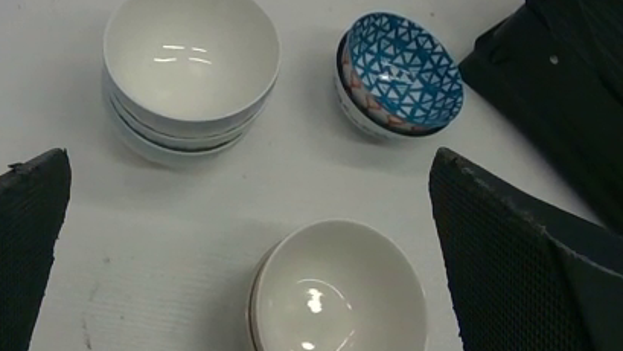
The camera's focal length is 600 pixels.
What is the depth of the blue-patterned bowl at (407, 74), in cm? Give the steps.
True size ≈ 11.1 cm
Edge pixels: (348, 43), (462, 98)
Apparent size = √((462 − 348)² + (98 − 43)²) = 127 px
Depth = focal length × true size ÷ apparent size = 600 × 11.1 ÷ 127 = 52.4 cm
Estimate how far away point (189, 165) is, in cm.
47.1
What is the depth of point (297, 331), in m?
0.421
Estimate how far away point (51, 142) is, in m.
0.444
